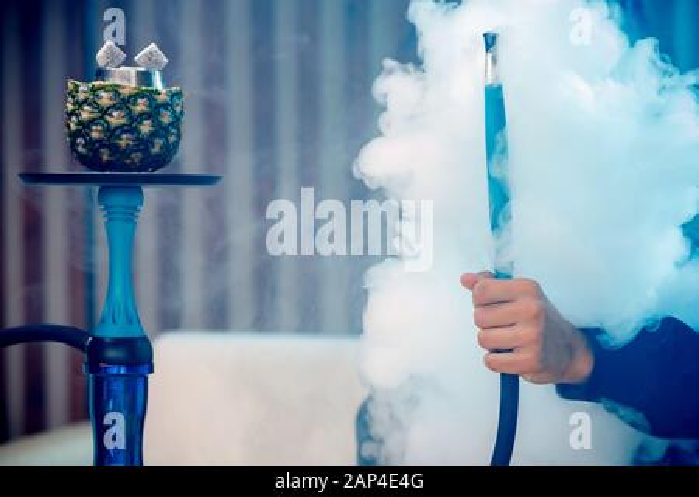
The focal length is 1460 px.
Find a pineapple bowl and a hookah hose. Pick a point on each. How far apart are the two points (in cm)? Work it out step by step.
Pineapple bowl: pixel (123, 126), depth ≈ 144.1 cm
Hookah hose: pixel (496, 229), depth ≈ 148.5 cm
Gap in the image plane ≈ 38.5 cm
Depth gap = 148.5 − 144.1 = 4.4 cm
Distance = √(gap in the image plane² + depth gap²) = √(38.5² + 4.4²) = 38.8 cm
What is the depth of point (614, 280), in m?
1.78
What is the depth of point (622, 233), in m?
1.79
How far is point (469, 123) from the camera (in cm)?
179.1
